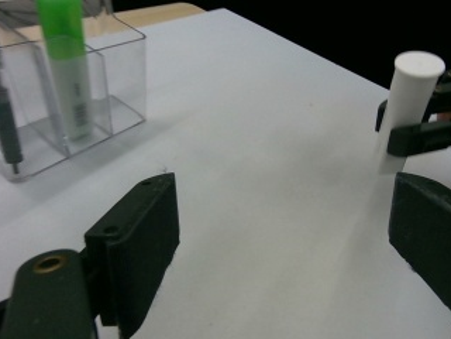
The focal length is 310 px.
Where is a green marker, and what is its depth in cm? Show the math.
Position in the image: (68, 64)
Endpoints: (51, 70), (86, 67)
Span in the image = √((86 - 51)² + (70 - 67)²) = 35 px
True span ≈ 2.2 cm
Distance from the camera = focal length × true span / span in the image = 310 × 2.2 / 35 = 19.5 cm
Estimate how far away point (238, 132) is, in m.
0.332
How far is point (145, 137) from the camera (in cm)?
29.2
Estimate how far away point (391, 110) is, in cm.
21.3
